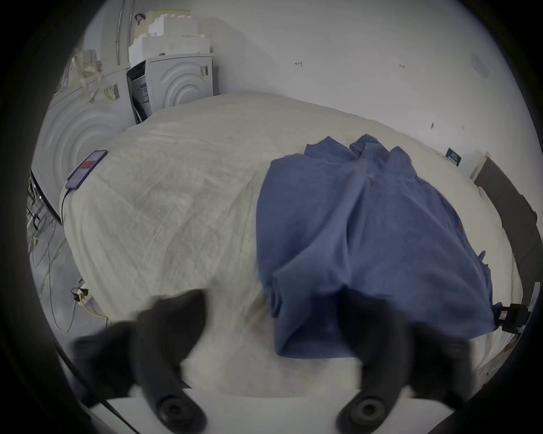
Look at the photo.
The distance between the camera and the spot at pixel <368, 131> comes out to 19.0 in.
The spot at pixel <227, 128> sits 13.5 in from the camera.
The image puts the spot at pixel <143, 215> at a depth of 6.4 in.
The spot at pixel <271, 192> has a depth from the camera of 7.4 in.
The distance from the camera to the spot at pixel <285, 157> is 9.5 in.
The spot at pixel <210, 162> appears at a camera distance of 9.4 in.
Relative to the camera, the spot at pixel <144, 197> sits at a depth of 7.2 in.
